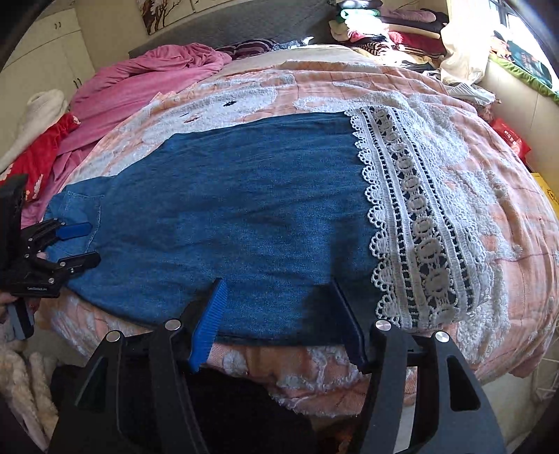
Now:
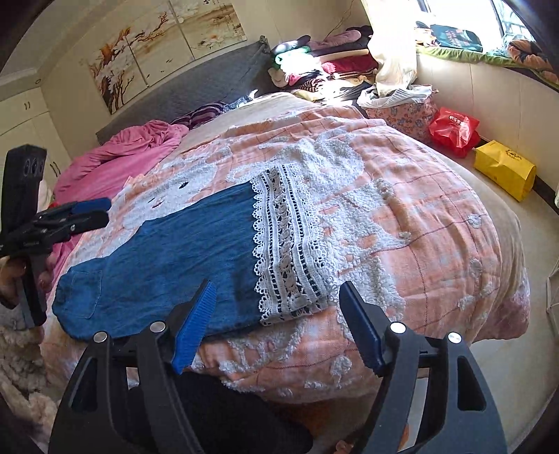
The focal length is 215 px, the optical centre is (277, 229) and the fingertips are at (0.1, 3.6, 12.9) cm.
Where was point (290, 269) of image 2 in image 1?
[439, 264]
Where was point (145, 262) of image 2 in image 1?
[167, 188]
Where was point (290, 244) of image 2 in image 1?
[431, 221]
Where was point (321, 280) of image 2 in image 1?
[479, 290]
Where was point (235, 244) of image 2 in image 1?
[334, 194]
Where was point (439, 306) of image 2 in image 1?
[522, 336]
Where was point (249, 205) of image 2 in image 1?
[347, 141]
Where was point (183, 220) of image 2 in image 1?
[234, 139]
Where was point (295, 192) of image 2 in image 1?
[418, 146]
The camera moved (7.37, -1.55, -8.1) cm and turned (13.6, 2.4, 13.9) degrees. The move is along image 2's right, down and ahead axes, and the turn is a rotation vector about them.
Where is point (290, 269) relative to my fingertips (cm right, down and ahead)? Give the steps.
In image 1: (439, 264)
Lens distortion: too large to triangulate
Depth by eye ≈ 17.3 cm
Right of the camera = (x - centre x) × depth / focal length = (290 - 277) × 17.3 / 215 = 1.0 cm
Down from the camera = (y - centre y) × depth / focal length = (269 - 229) × 17.3 / 215 = 3.2 cm
From the fingertips = (right, down, depth) - fingertips = (1.0, 3.2, 17.3) - (0.1, 3.6, 12.9) = (0.9, -0.4, 4.4) cm
If I closed now, would that point be between the fingertips? no
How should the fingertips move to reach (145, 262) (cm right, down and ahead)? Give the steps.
In image 1: (167, 188)
Lens distortion: too large to triangulate
Depth by eye ≈ 26.3 cm
Right of the camera ≈ -18.8 cm
Down from the camera ≈ 4.7 cm
From the fingertips = (right, down, depth) - fingertips = (-18.8, 4.7, 26.3) - (0.1, 3.6, 12.9) = (-18.9, 1.1, 13.4) cm
If I closed now, would that point be between the fingertips? no
